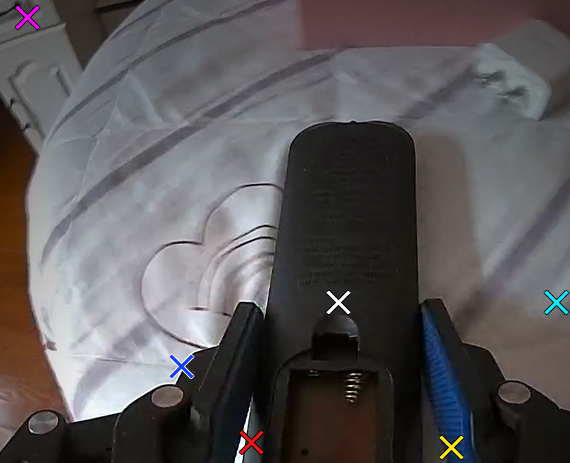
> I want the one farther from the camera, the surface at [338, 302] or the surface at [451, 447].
the surface at [338, 302]
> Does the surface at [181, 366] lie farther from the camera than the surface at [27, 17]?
nope
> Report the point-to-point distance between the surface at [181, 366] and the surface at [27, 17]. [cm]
99.2 cm
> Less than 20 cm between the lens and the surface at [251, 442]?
yep
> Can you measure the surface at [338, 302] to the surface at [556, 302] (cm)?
7.0 cm
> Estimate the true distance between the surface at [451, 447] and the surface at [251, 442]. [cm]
4.8 cm
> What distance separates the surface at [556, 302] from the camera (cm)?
11.4 cm
